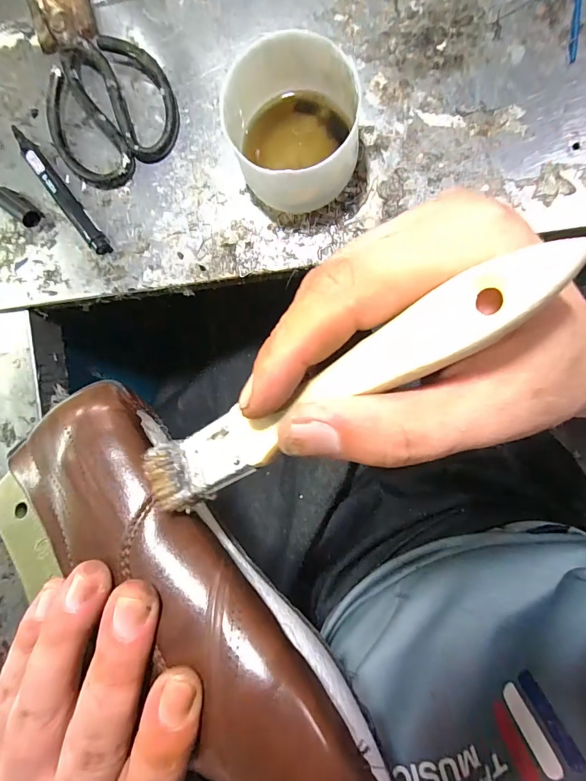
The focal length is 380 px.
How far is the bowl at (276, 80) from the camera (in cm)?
27.5
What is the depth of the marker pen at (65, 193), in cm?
31.8
